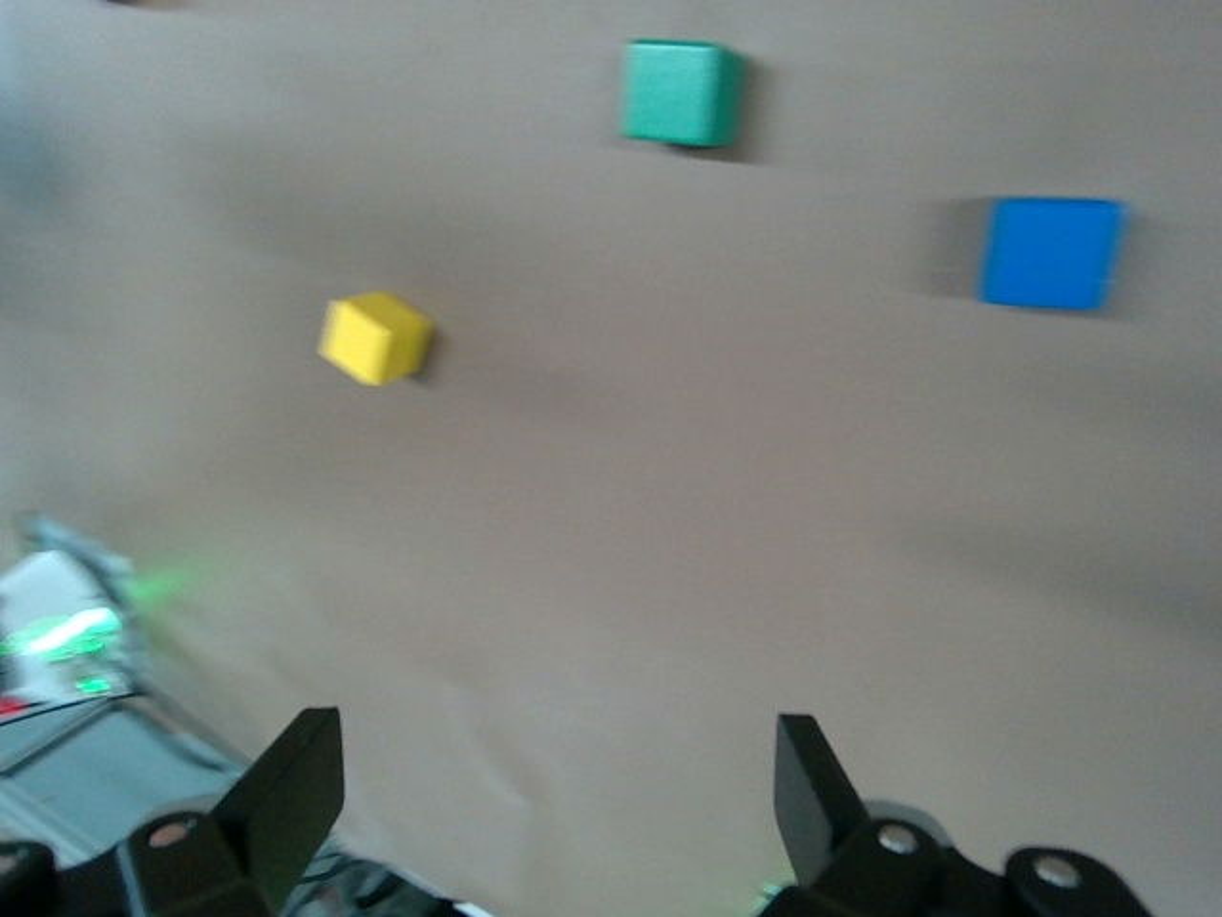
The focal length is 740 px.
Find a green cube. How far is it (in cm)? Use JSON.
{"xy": [680, 85], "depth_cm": 38.6}
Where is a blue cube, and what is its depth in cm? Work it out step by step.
Location: (1054, 247)
Edge pixels: (1049, 306), (1057, 199)
Size in pixels = √((1057 - 1049)² + (306 - 199)²) = 107 px
Real size ≈ 4.8 cm
Depth = focal length × real size / size in pixels = 740 × 4.8 / 107 = 33.2 cm
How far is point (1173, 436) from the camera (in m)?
0.393
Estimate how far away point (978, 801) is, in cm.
52.1
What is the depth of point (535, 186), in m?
0.494
